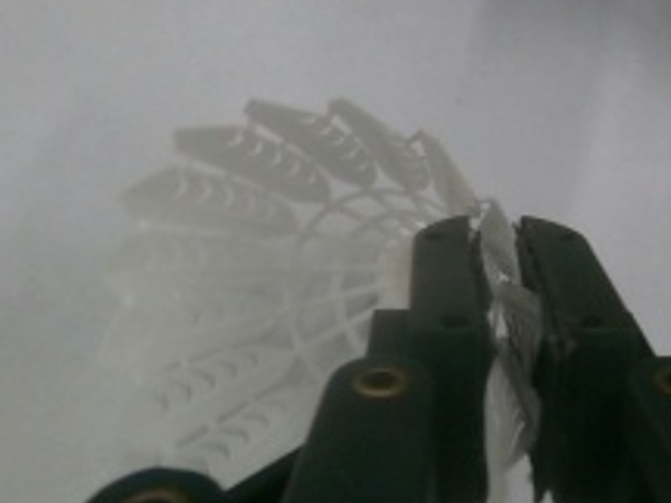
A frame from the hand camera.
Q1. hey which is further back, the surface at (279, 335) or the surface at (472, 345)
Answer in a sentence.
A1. The surface at (279, 335) is more distant.

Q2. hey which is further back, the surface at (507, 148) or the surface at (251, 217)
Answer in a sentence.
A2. The surface at (507, 148) is more distant.

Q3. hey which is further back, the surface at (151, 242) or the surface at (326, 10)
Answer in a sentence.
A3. The surface at (326, 10) is more distant.

